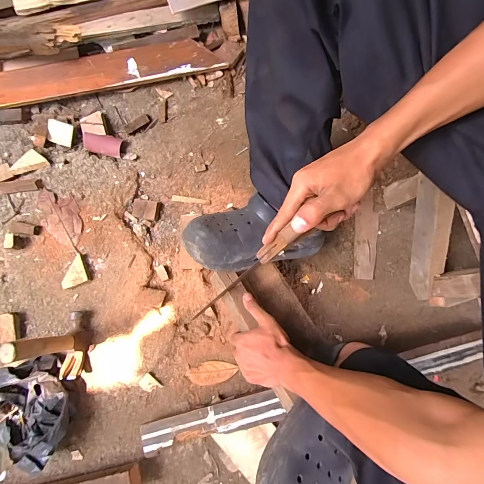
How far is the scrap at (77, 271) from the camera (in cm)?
67.5
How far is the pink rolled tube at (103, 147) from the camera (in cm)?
73.2
